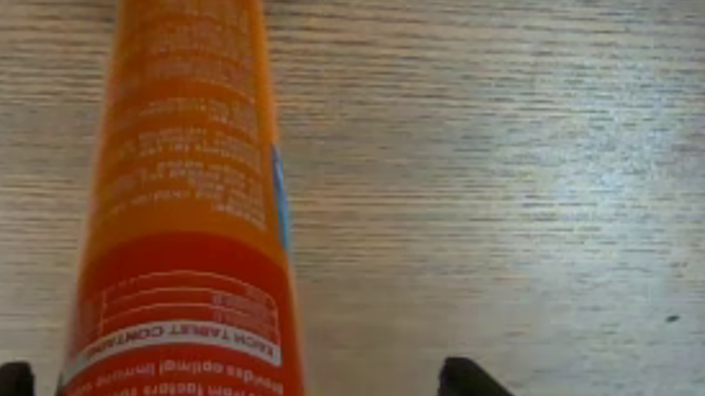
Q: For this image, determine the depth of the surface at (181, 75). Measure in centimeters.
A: about 11.5 centimeters
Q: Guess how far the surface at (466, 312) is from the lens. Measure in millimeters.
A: about 223 millimeters
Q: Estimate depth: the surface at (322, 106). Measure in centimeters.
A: about 17.4 centimeters
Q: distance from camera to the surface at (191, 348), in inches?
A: about 3.2 inches
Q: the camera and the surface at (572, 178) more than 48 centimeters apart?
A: nope
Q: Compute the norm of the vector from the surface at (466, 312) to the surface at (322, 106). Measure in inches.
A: about 3.0 inches
